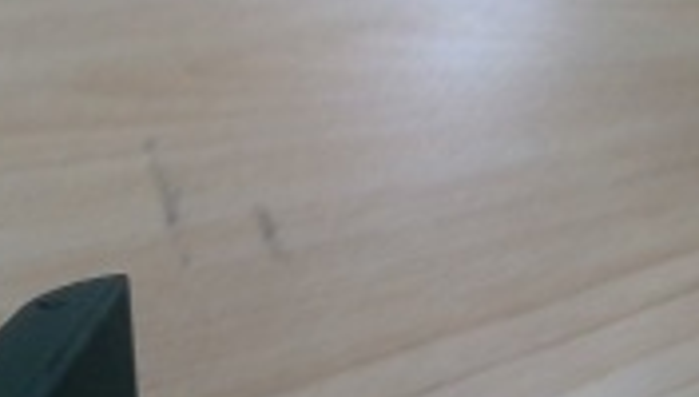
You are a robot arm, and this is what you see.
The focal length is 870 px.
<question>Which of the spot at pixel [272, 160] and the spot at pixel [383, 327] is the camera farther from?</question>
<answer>The spot at pixel [272, 160].</answer>
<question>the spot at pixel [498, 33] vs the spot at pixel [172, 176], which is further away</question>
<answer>The spot at pixel [498, 33].</answer>
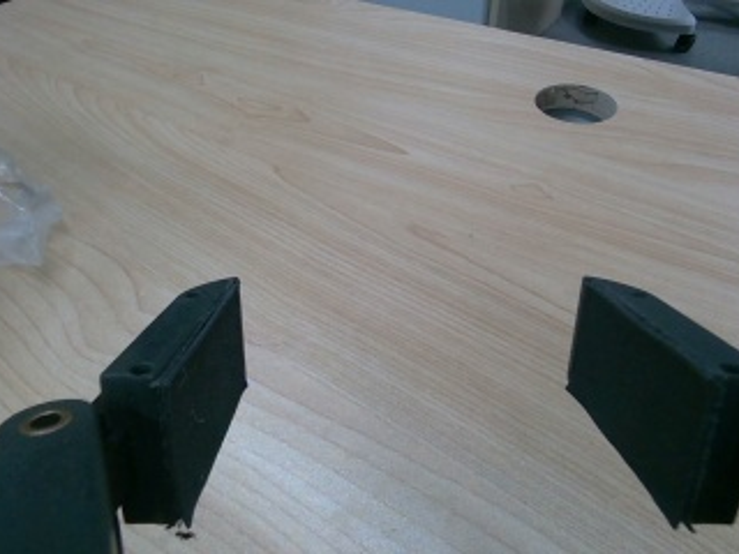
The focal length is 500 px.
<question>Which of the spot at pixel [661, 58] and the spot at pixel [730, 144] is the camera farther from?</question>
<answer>The spot at pixel [661, 58].</answer>
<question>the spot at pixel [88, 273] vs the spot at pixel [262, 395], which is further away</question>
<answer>The spot at pixel [88, 273].</answer>
